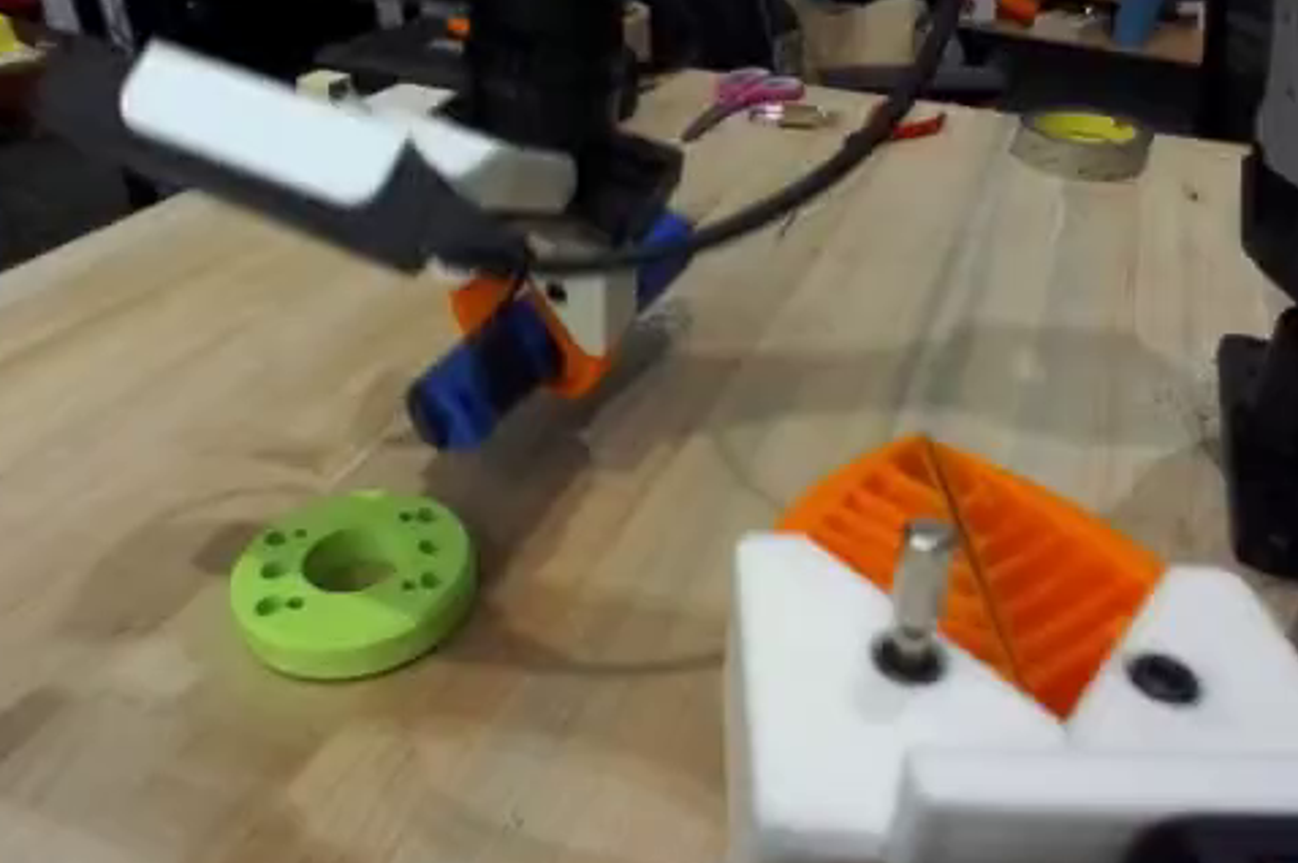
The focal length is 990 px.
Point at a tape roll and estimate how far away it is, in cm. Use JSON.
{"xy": [1087, 145], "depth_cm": 77.4}
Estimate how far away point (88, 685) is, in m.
0.35
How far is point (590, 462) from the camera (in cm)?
46.4
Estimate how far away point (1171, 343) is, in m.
0.57
